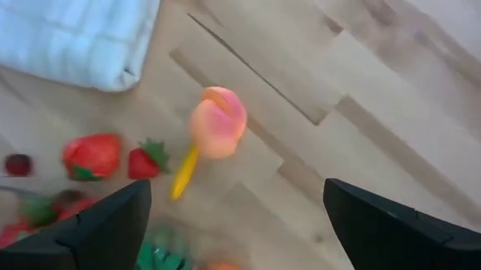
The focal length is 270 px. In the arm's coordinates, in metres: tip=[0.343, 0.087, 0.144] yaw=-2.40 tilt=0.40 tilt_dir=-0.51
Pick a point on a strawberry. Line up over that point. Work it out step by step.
Strawberry: pixel (148, 158)
Where the gripper would land: (251, 166)
Offset right in the picture ≈ -0.092 m
Offset up in the picture ≈ 0.007 m
Picture right, in the arm's axes = (cos(yaw), sin(yaw)) = (cos(-2.40), sin(-2.40)) = (-0.737, -0.675)
Picture up, in the arm's axes = (-sin(yaw), cos(yaw)) = (0.675, -0.737)
Move = offset right × picture right + offset up × picture up = -0.092 × (-0.737, -0.675) + 0.007 × (0.675, -0.737) = (0.073, 0.057) m
Target = tip + move = (0.343, 0.087) + (0.073, 0.057) = (0.416, 0.144) m
Length of the move = √(0.073² + 0.057²) = 0.093 m
Lined up to begin with (within 0.02 m)? 0.093 ≥ 0.02, so no
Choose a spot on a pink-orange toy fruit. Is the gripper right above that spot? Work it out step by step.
Pink-orange toy fruit: pixel (218, 117)
Where the gripper would land: (251, 166)
Offset right in the picture ≈ -0.027 m
Offset up in the picture ≈ 0.043 m
Picture right, in the arm's axes = (cos(yaw), sin(yaw)) = (cos(-2.40), sin(-2.40)) = (-0.737, -0.675)
Picture up, in the arm's axes = (-sin(yaw), cos(yaw)) = (0.675, -0.737)
Move = offset right × picture right + offset up × picture up = -0.027 × (-0.737, -0.675) + 0.043 × (0.675, -0.737) = (0.049, -0.013) m
Target = tip + move = (0.343, 0.087) + (0.049, -0.013) = (0.392, 0.074) m
Length of the move = √(0.049² + (-0.013)²) = 0.051 m
Lined up (within 0.02 m)? 0.051 ≥ 0.02, so no
